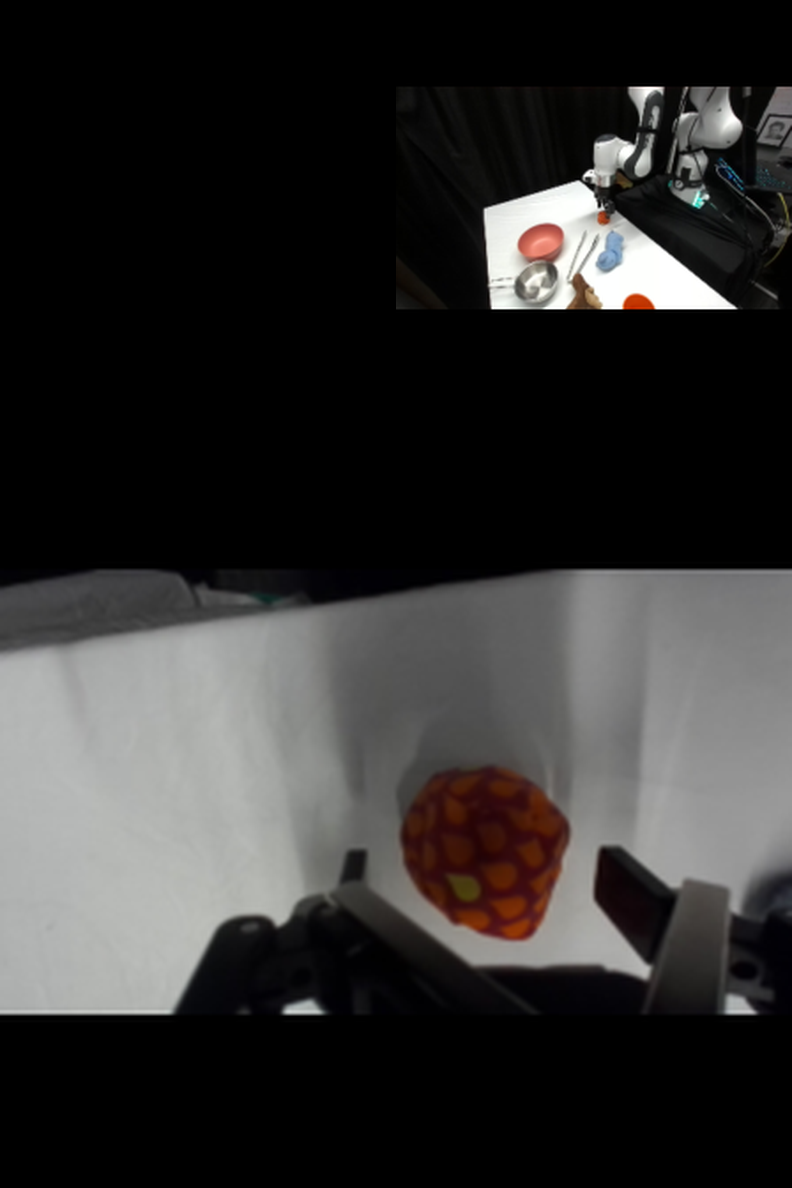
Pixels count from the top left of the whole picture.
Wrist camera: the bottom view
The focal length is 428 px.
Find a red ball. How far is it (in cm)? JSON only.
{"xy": [486, 850], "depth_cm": 14.6}
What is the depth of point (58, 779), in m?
0.198
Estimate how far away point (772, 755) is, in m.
0.180
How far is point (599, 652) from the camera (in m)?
0.172
